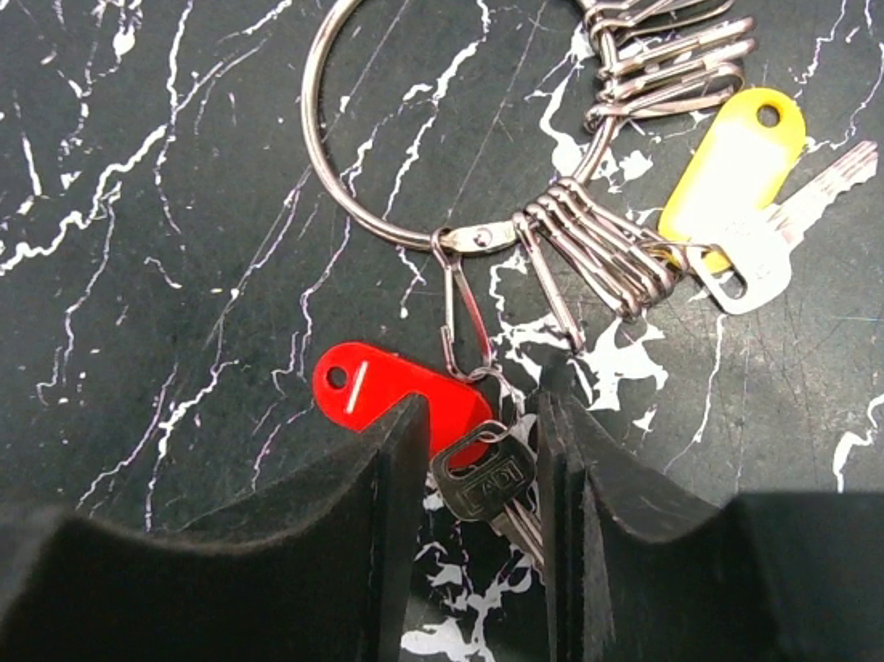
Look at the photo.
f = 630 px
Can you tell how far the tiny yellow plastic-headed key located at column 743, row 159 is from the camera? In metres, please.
0.152 m
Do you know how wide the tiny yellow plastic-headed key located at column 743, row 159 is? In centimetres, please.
2.2 cm
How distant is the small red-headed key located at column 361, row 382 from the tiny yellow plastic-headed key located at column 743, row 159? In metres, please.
0.110 m
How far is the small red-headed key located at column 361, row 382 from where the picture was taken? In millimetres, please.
161 mm
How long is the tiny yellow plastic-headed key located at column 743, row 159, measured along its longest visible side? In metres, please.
0.040 m
